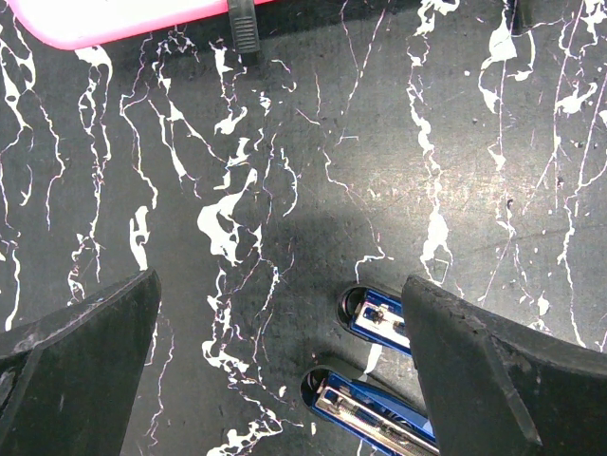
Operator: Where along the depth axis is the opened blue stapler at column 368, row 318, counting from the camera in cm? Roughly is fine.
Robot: 21 centimeters
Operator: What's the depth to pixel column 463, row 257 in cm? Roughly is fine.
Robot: 23 centimeters
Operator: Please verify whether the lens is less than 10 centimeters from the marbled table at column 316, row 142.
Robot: No
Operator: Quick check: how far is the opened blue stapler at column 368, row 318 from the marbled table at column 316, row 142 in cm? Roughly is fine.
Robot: 10 centimeters
